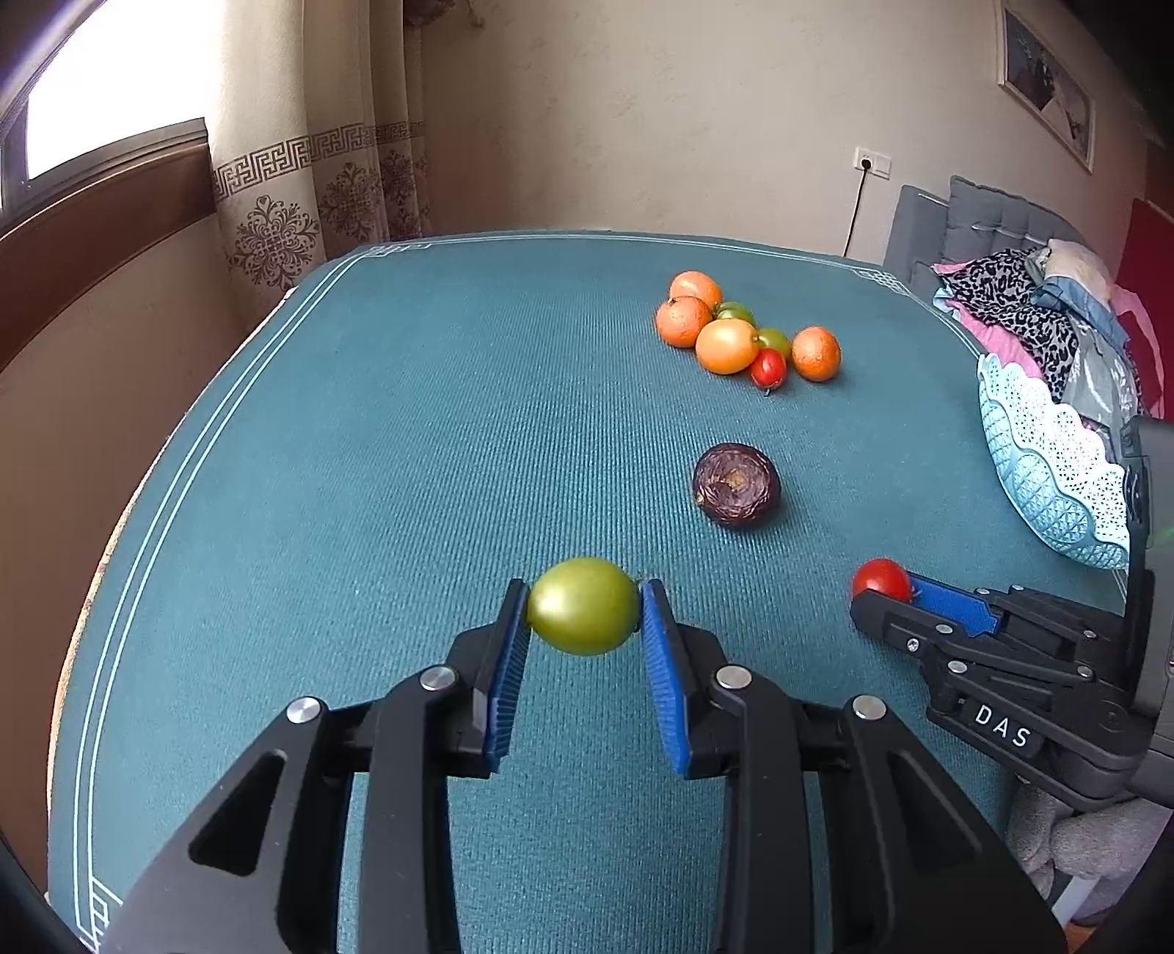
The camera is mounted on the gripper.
(1) Which way would a fan aimed from the green tomato @ column 585, row 604 at the red tomato @ column 882, row 574 push the air, right or left as seen by the camera?
Solution: right
(2) Always grabbing the rightmost remaining item in view, which of the green tomato @ column 585, row 604 or the red tomato @ column 882, row 574 gets picked second?
Solution: the green tomato
(3) To get the green tomato @ column 585, row 604 sharp after focusing on the dark brown wrinkled fruit @ column 735, row 478, would the focus have to move closer in?
Solution: yes
(4) Dragging both straight at the camera, does the dark brown wrinkled fruit @ column 735, row 478 reach it after the green tomato @ column 585, row 604?
Solution: yes
